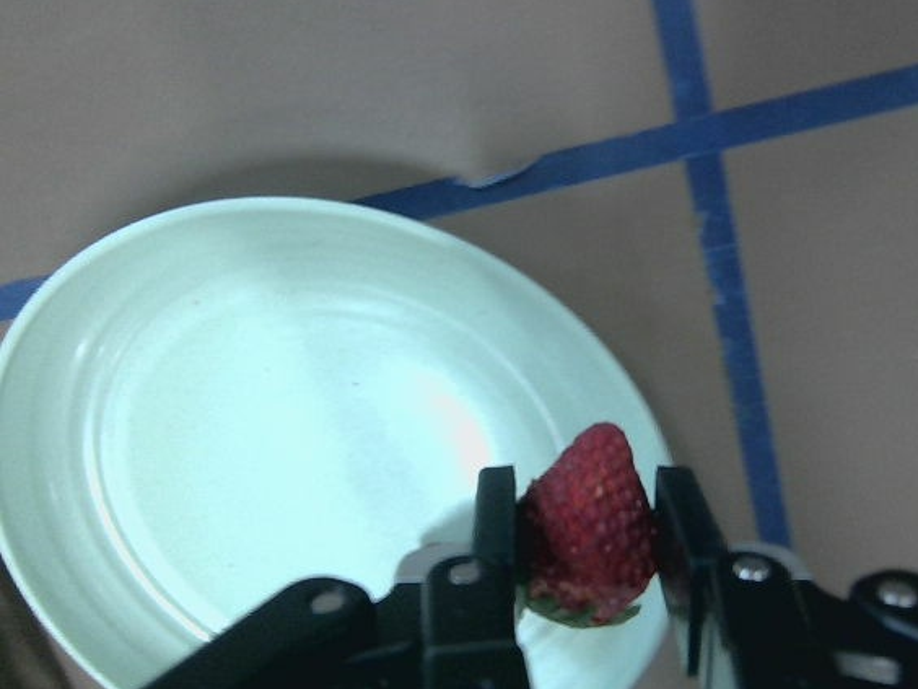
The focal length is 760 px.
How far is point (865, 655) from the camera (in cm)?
10.1
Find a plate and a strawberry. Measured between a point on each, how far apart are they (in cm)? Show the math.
Plate: at (262, 394), depth ≈ 22.3 cm
Strawberry: at (583, 517), depth ≈ 15.0 cm
Gap across the image ≈ 9.1 cm
Depth gap = 22.3 − 15.0 = 7.3 cm
Total distance = √(gap across the image² + depth gap²) = √(9.1² + 7.3²) = 11.7 cm
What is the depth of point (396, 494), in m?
0.23
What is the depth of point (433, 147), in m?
0.20
